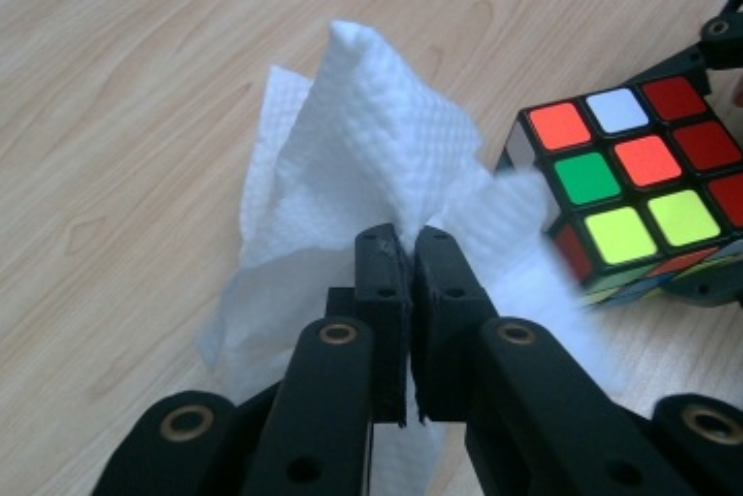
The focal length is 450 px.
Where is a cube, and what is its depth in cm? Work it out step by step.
Pixel: (644, 176)
Endpoints: (552, 234), (721, 126)
Apparent size = sqrt((721 - 552)^2 + (234 - 126)^2) = 201 px
Physical size ≈ 5.7 cm
Distance from the camera = focal length * physical size / apparent size = 450 * 5.7 / 201 = 12.8 cm
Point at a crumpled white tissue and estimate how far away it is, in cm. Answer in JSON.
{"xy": [376, 156], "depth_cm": 9.1}
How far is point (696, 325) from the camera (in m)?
0.16
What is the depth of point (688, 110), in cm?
13.2
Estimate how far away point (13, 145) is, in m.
0.21
